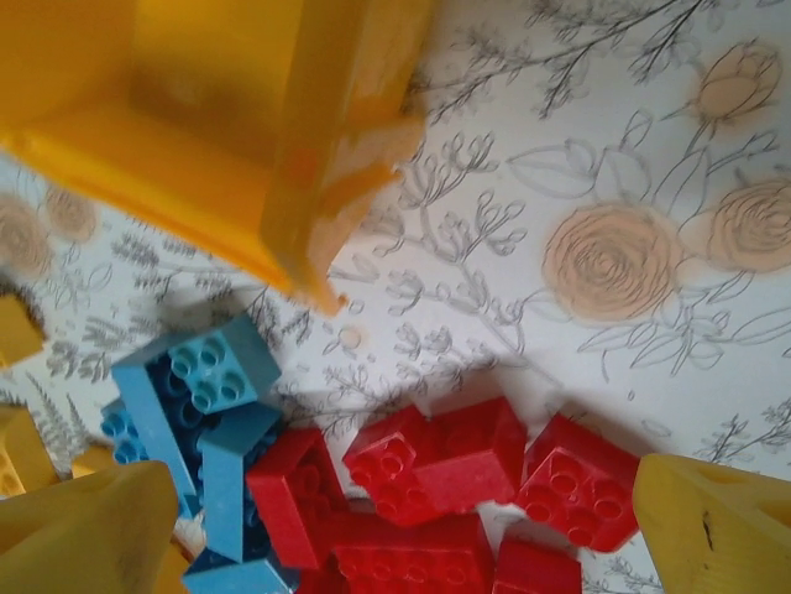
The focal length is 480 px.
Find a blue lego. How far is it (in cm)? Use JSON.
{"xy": [226, 364], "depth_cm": 19.0}
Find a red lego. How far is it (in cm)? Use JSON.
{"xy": [577, 485], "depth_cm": 15.5}
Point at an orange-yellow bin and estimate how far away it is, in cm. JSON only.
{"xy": [242, 124], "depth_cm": 16.7}
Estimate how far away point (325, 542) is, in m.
0.20
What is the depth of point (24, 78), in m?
0.14
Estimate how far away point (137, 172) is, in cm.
14.0
